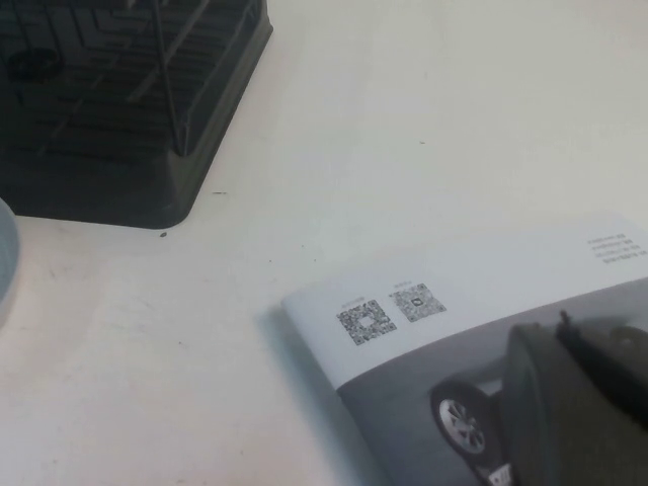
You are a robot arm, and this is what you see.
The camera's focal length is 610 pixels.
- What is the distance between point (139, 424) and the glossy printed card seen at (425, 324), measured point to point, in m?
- Best guess: 0.130 m.
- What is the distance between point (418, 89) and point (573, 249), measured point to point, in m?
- Best guess: 0.198 m.
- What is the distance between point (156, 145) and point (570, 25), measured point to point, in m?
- Best guess: 0.432 m.
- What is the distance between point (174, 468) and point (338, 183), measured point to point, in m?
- Best guess: 0.200 m.
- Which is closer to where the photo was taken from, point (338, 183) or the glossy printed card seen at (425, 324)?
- The glossy printed card seen at (425, 324) is in front.
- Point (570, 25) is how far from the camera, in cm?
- About 57.3 cm.
